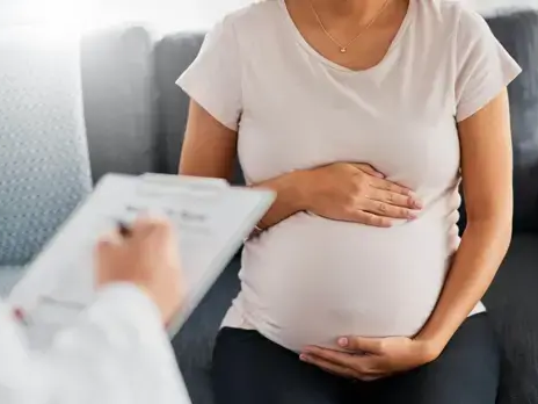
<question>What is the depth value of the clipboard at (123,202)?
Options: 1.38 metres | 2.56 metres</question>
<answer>1.38 metres</answer>
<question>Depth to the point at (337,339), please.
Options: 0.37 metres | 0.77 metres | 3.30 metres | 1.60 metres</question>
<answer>1.60 metres</answer>
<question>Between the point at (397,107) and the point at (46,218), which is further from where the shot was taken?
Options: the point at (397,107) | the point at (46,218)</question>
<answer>the point at (46,218)</answer>
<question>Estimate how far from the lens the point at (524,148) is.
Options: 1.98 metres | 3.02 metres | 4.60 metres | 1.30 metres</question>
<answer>1.98 metres</answer>
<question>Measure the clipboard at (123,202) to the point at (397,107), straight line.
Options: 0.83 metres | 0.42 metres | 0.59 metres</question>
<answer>0.42 metres</answer>
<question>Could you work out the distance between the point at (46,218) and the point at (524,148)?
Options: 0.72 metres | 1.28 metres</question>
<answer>0.72 metres</answer>
